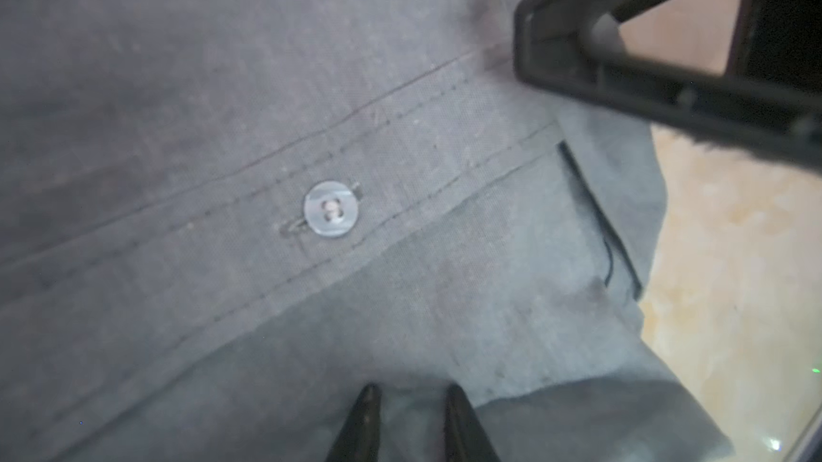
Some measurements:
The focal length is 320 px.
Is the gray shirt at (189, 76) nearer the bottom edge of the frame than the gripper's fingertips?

No.

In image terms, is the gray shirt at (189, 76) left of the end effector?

Yes.

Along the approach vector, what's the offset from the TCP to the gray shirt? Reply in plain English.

I'd say 25 mm.

